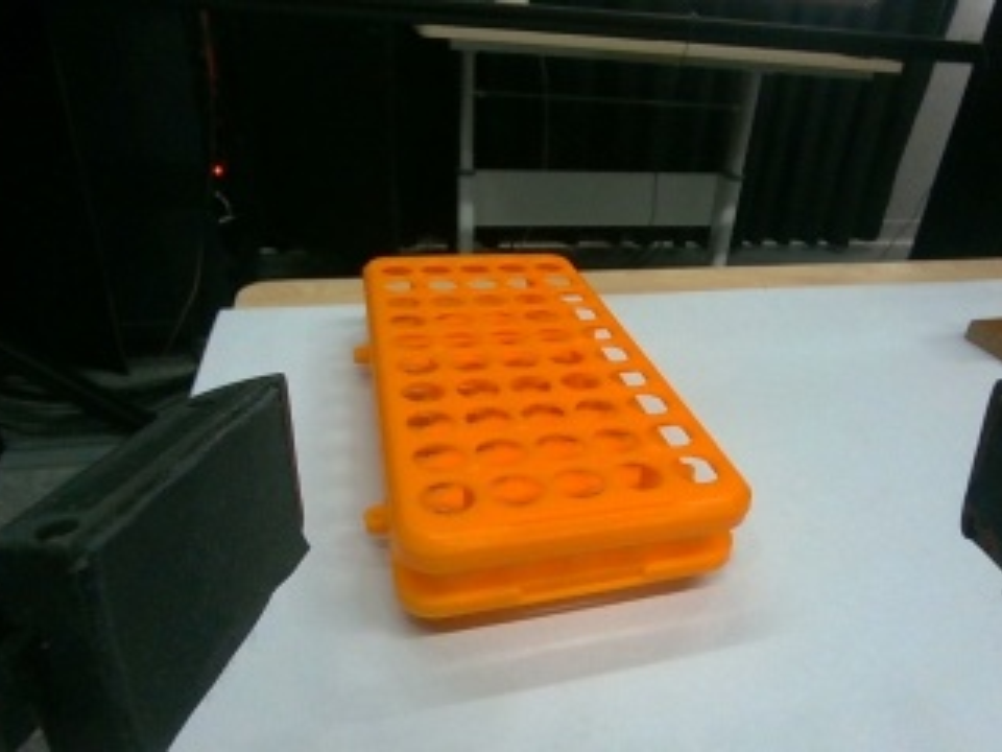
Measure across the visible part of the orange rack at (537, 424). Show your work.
Real size: about 12.3 cm
Edge pixels: (383, 443), (696, 420)
Size in the image = sqrt((696 - 383)^2 + (443 - 420)^2) = 314 px
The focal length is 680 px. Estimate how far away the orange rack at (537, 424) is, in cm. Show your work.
Depth = focal length * real size / size in the image = 680 * 12.3 / 314 = 26.6 cm
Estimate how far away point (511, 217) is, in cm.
186.1
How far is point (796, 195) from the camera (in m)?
2.542
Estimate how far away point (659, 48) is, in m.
1.214
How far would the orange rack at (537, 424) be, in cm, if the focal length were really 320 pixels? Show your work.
Depth = focal length * real size / size in the image = 320 * 12.3 / 314 = 12.5 cm
